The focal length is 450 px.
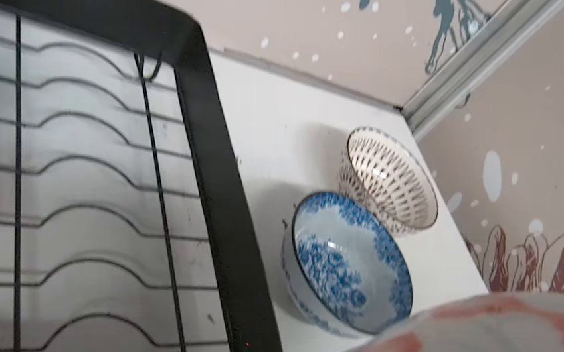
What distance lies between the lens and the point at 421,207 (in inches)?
18.61

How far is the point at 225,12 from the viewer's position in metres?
0.533

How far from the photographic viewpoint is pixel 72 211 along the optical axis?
0.271 meters

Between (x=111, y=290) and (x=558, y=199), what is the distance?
21.33 inches

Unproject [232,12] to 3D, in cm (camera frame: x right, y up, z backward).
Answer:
(-6.0, 17.0, -53.6)

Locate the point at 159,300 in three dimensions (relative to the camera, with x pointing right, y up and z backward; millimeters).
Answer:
(-77, -74, -269)

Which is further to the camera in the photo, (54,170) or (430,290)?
(430,290)

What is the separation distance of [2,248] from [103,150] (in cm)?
9.8

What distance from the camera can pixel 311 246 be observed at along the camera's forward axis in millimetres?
389

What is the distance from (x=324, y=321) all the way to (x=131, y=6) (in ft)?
0.887

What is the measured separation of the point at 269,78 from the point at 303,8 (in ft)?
0.296

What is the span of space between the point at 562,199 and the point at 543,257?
70mm

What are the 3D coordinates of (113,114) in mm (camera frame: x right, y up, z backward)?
(-128, 42, -337)

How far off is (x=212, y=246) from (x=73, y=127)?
0.123m

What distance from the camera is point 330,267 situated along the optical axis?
394 mm

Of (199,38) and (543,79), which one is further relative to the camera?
(543,79)

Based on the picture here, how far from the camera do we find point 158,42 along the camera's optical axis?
1.286 feet

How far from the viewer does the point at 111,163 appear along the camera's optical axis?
12.16 inches

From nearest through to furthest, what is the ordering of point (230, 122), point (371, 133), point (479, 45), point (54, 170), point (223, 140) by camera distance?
point (54, 170) → point (223, 140) → point (230, 122) → point (371, 133) → point (479, 45)

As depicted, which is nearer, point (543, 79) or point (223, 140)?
point (223, 140)

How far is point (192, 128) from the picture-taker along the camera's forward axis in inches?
14.31

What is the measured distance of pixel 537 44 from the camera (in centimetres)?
62.9

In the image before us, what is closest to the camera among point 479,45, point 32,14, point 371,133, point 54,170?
point 54,170
